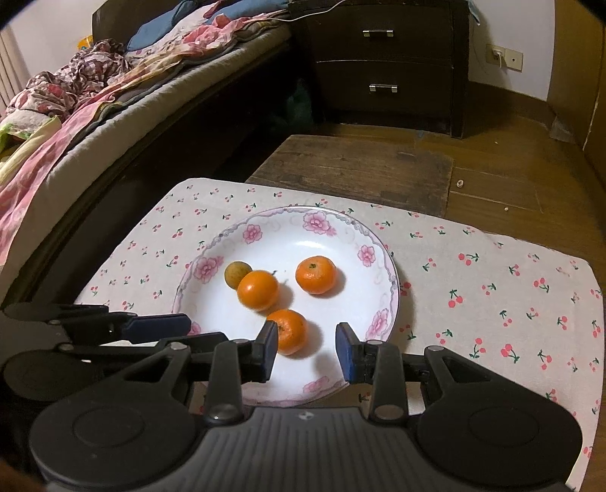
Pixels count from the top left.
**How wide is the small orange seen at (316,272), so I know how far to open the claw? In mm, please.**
Around 33 millimeters

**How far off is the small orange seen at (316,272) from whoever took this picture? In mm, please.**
Around 230 millimeters

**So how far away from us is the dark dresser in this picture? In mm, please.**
Around 704 millimeters

